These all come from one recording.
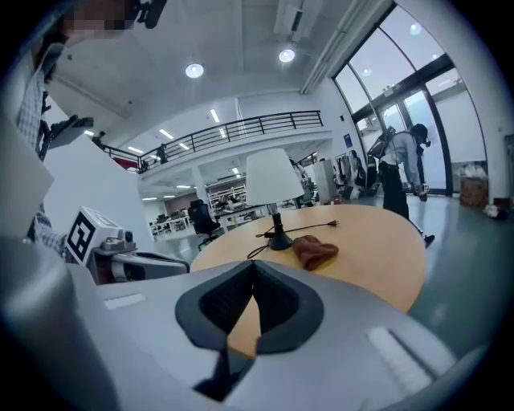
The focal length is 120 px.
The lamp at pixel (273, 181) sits 0.35 meters from the camera.
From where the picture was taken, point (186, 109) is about 3.17 meters away.
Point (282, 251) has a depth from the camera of 0.40 meters.
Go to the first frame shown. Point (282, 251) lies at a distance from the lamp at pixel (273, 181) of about 0.25 meters.
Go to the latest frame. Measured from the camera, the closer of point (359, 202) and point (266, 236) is point (266, 236).
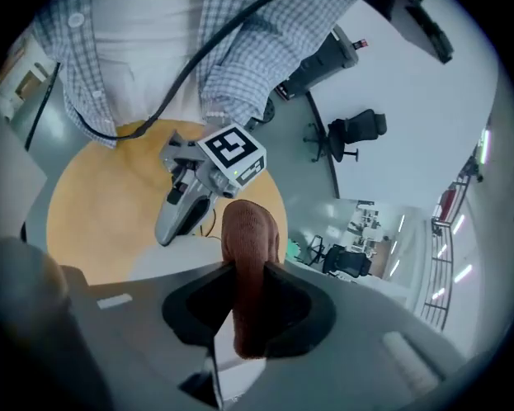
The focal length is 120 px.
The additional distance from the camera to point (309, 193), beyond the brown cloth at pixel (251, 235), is 1.83 meters.
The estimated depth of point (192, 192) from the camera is 0.15 meters.
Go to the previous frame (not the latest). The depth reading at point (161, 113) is 2.90 meters.
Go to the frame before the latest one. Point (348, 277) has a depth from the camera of 0.19 meters.
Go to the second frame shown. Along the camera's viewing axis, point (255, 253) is 0.10 meters out.
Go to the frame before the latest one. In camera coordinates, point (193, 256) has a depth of 2.14 meters.
